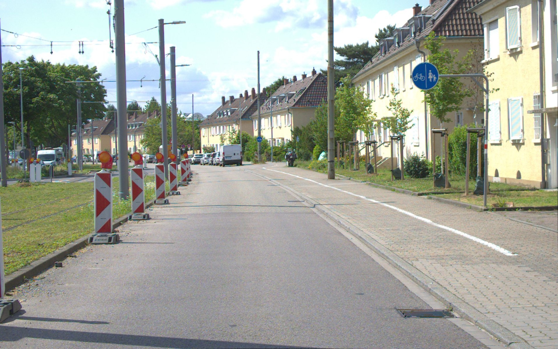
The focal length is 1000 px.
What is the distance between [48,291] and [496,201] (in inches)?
596

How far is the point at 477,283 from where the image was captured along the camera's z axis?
11.0m

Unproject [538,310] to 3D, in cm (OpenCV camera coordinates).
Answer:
(242, 128, 921)

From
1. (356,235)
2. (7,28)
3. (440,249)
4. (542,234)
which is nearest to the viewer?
(440,249)

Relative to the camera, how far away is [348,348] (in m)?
7.80

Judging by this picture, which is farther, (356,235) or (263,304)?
(356,235)

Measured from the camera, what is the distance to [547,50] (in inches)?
1174

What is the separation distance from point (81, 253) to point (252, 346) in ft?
25.2

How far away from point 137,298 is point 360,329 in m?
2.83

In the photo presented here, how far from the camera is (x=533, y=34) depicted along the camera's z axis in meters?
31.1

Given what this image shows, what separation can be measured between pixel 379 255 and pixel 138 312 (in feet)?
18.4

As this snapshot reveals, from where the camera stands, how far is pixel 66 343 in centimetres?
797

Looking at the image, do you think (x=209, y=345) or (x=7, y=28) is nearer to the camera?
(x=209, y=345)

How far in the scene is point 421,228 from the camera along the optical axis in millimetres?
17595

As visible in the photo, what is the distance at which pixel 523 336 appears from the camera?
8.09 metres

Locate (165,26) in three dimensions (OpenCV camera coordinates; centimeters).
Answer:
(-581, -747, 5184)

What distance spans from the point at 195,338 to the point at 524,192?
2013 cm

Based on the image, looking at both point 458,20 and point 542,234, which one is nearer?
point 542,234

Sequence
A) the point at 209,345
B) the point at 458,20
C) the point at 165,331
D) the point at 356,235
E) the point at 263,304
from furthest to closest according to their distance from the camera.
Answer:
the point at 458,20 > the point at 356,235 > the point at 263,304 > the point at 165,331 > the point at 209,345

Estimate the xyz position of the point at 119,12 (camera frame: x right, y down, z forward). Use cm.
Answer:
(-446, -444, 2820)

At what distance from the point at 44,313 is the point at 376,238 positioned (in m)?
7.74

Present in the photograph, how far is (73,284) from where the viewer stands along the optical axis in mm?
11438

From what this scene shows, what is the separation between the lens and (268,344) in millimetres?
7915
